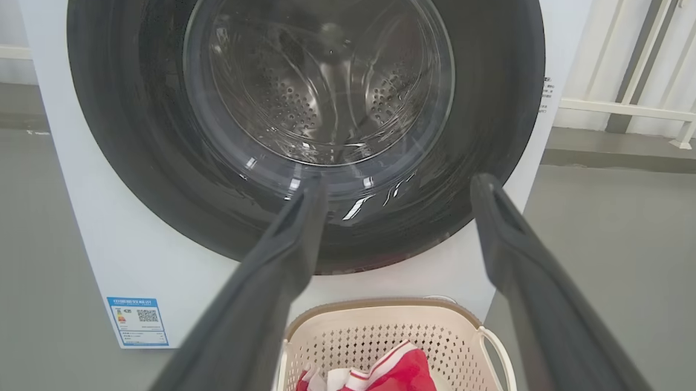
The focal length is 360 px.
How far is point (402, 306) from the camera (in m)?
0.55
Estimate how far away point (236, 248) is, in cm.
44.9
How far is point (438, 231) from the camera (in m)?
0.47
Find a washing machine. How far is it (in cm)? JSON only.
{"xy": [320, 33], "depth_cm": 43.3}
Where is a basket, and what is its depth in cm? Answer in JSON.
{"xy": [343, 333], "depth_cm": 55.5}
